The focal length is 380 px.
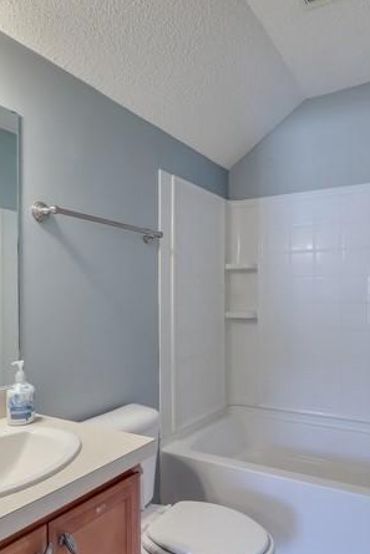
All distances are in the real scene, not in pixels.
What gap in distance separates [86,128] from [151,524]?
5.08ft

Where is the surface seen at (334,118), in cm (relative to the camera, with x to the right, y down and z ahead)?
(92, -96, 233)

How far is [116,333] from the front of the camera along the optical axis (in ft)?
5.70

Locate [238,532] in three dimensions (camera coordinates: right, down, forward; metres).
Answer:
(0.19, 0.88, 1.25)

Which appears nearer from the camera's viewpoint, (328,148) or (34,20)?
(34,20)

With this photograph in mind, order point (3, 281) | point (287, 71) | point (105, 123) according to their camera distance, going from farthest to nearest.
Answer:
1. point (287, 71)
2. point (105, 123)
3. point (3, 281)

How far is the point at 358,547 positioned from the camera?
56.8 inches

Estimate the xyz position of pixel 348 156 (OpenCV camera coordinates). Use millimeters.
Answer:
(993, -726, 2288)

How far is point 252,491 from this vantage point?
5.48ft

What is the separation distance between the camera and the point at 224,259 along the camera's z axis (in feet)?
8.59

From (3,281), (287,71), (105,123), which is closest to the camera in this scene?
(3,281)

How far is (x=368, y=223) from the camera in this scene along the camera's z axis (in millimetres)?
2181

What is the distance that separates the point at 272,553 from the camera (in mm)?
1187

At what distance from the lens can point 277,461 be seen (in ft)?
7.59

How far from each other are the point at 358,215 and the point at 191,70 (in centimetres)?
122

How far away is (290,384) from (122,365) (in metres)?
1.19

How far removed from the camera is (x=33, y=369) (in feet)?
4.56

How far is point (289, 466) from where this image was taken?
2.25m

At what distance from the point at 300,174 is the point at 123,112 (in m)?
1.20

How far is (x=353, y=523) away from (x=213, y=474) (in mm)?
638

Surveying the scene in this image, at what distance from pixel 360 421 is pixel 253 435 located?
2.27ft

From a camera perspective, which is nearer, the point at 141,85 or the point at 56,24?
the point at 56,24

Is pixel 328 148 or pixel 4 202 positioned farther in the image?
pixel 328 148
